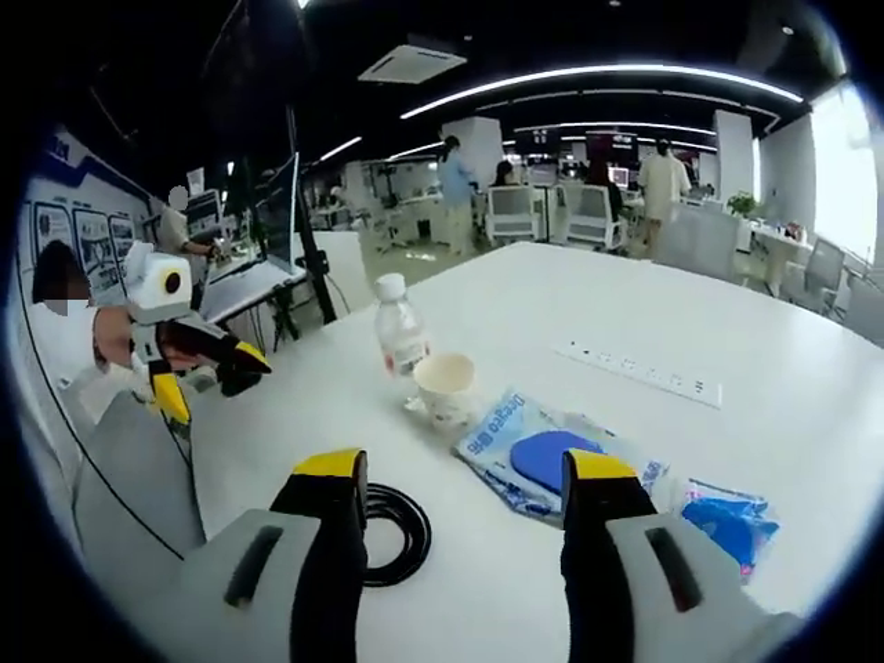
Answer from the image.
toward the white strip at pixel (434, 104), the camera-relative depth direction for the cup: farther
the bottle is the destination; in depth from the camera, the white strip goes closer
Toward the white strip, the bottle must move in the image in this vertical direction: up.
